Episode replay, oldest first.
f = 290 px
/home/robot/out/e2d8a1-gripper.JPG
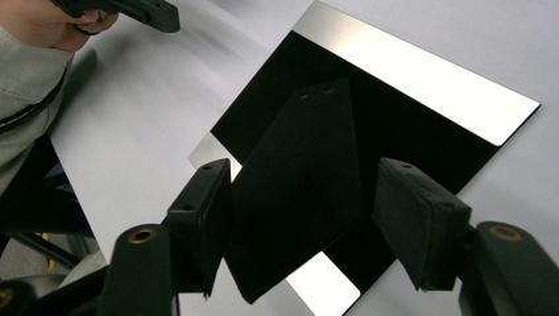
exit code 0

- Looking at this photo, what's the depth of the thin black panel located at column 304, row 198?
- 111 millimeters
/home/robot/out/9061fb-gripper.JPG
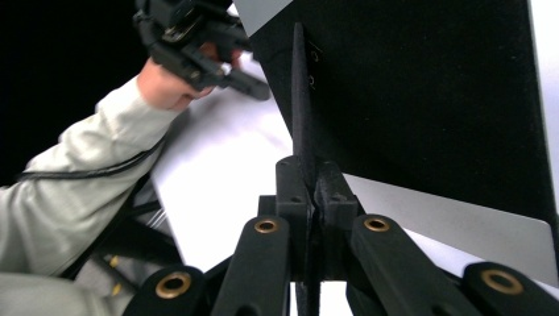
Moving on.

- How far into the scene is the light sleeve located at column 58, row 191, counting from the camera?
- 367 millimeters
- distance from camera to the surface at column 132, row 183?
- 409 millimeters
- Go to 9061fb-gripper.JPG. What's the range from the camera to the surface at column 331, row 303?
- 205 millimeters
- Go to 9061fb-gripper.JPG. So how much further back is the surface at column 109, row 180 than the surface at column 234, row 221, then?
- 97 millimeters
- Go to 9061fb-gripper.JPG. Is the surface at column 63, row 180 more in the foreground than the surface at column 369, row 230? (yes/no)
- no
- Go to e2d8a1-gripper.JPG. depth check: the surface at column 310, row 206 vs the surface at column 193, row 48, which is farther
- the surface at column 193, row 48
